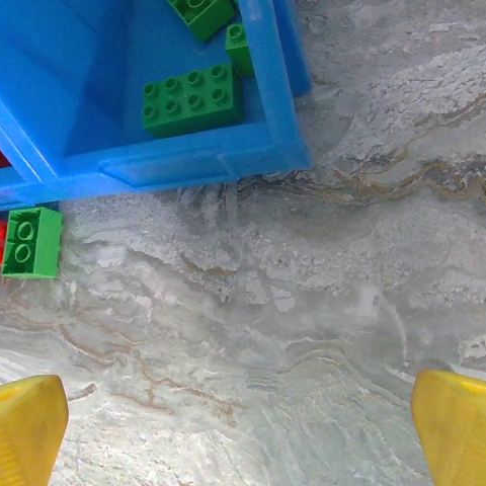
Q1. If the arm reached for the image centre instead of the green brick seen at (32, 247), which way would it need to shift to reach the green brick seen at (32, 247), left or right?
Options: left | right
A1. left

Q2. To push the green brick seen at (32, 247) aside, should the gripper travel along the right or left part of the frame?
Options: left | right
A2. left

